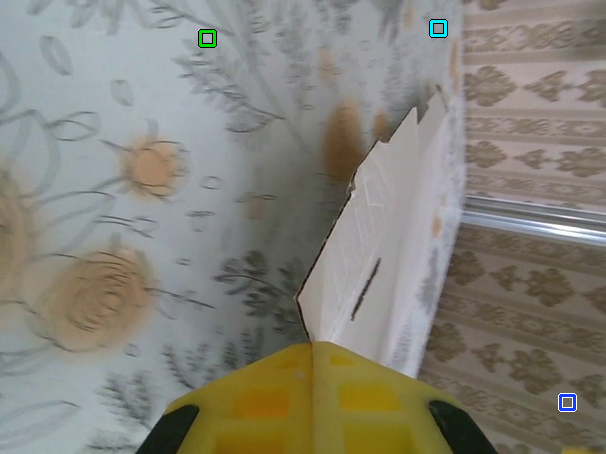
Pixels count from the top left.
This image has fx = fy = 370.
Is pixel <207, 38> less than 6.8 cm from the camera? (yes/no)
no
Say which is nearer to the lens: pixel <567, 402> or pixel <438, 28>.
pixel <438, 28>
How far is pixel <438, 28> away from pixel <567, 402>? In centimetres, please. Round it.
54
